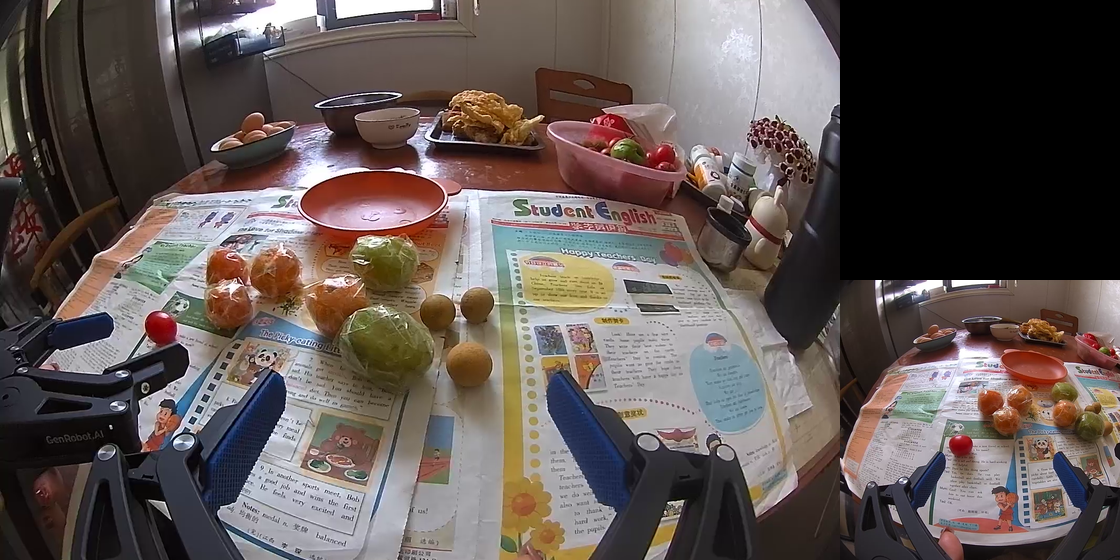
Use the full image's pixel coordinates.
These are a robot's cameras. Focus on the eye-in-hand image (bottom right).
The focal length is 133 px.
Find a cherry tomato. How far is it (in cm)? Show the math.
Position in the image: (960, 445)
Opposite edges: (959, 435), (962, 456)
Span in the image = √((962 − 959)² + (456 − 435)²) = 21 px
Actual span ≈ 2.6 cm
Distance = focal length × actual span ÷ span in the image = 133 × 2.6 ÷ 21 = 16.5 cm
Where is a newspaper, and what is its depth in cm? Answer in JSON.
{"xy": [912, 418], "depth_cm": 20.3}
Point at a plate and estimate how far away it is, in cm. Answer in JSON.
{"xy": [1033, 367], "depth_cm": 30.9}
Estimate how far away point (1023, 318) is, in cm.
107.1
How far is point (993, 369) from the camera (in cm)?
29.5
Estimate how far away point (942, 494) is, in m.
0.130
